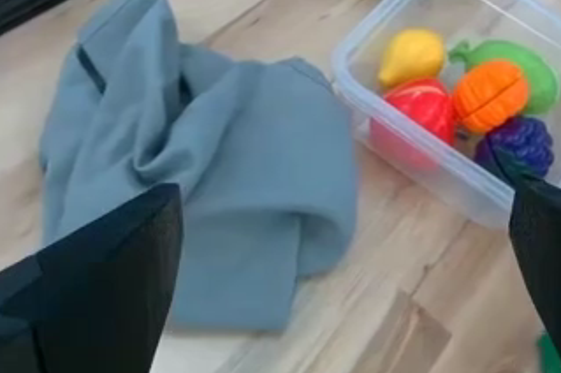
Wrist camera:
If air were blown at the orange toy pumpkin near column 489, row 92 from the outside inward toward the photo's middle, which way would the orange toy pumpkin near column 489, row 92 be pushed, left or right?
left
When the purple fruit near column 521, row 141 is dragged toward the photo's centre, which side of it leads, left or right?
left
